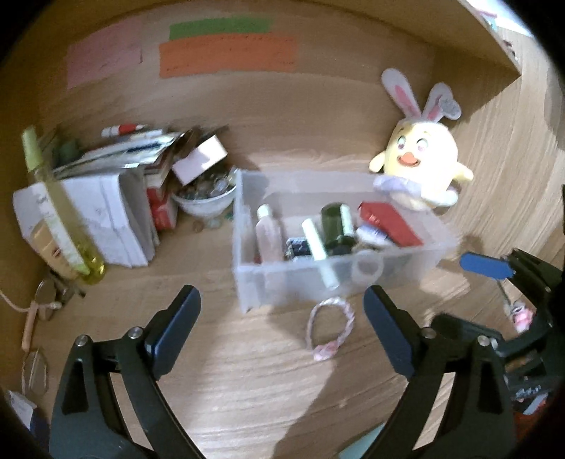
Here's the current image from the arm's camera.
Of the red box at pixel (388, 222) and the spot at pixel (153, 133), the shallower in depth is the spot at pixel (153, 133).
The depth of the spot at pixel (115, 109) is 22.7 centimetres.
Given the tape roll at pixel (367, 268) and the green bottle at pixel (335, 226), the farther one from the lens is the green bottle.
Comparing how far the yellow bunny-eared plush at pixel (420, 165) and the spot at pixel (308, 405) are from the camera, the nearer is the spot at pixel (308, 405).
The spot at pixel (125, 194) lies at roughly 18.3 centimetres from the camera.
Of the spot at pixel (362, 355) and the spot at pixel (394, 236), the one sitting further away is the spot at pixel (394, 236).
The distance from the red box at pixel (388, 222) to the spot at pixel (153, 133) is 35.4 centimetres.
